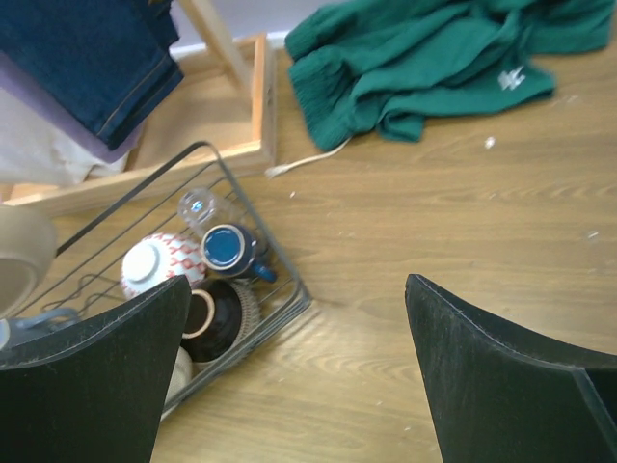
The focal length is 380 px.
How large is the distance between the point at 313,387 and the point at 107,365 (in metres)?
0.370

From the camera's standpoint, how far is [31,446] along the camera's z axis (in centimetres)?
6.8

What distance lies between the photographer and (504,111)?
48.8 cm

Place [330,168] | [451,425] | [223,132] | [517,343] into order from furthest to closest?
[223,132]
[330,168]
[451,425]
[517,343]

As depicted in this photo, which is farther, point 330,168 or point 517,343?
point 330,168

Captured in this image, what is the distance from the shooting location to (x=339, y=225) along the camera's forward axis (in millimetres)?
496

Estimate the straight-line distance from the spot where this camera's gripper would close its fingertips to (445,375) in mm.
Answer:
65

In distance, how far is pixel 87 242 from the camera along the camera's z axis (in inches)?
24.45

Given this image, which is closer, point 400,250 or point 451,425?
point 451,425

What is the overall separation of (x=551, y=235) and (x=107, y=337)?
1.483 ft

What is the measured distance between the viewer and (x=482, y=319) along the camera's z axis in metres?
0.095

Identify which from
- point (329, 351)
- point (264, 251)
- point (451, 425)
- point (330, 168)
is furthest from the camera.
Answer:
point (330, 168)

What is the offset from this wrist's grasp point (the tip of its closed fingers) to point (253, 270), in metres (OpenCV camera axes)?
(-0.061, 0.023, 0.287)

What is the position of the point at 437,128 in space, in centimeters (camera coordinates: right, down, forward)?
(17.0, -14.1, 50.8)

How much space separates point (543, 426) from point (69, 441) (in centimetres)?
8.9

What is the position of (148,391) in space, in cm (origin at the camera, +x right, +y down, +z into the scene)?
(-4.8, 4.7, 11.2)

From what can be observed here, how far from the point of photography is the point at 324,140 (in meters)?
0.531

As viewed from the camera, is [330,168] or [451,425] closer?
[451,425]

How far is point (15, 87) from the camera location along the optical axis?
1.274 feet

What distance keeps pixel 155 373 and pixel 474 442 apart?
0.091 m

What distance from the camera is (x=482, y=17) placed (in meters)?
0.467

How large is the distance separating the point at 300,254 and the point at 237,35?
0.439 meters

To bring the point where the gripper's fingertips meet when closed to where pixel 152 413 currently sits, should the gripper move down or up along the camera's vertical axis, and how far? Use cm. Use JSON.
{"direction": "down", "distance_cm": 3.5}

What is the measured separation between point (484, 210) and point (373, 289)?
6.36 inches

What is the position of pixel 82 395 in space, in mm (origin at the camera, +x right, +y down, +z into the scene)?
(-49, 35, 80)

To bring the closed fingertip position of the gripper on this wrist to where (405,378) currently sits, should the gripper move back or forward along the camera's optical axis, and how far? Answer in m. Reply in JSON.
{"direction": "forward", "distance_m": 0.254}

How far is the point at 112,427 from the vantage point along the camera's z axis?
0.092m
